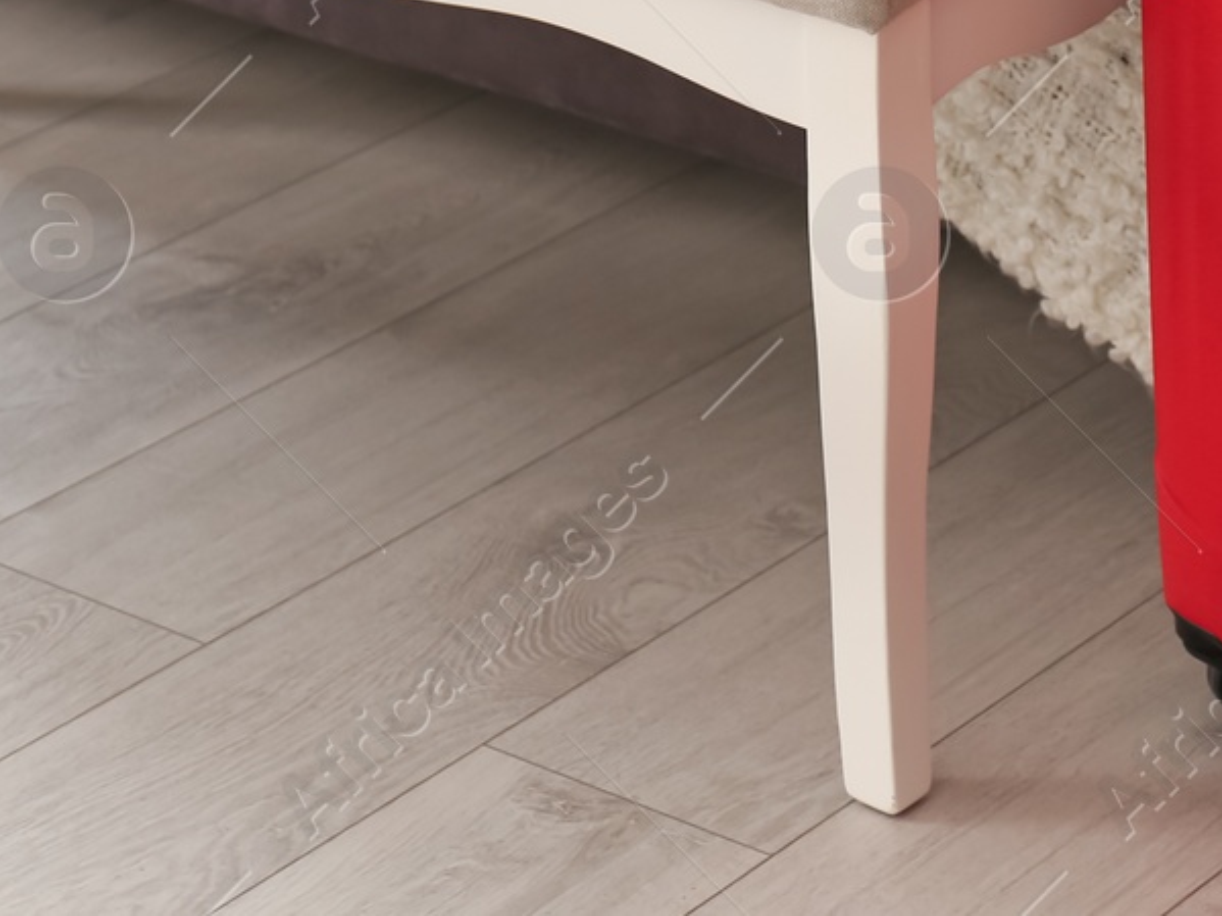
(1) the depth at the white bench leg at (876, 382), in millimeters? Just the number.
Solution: 2294
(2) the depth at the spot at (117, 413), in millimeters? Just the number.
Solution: 2686
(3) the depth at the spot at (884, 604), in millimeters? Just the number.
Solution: 2337
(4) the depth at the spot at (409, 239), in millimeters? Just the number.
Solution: 2864
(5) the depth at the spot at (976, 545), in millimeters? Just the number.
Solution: 2576
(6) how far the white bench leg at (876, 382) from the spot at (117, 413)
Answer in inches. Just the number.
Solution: 23.6
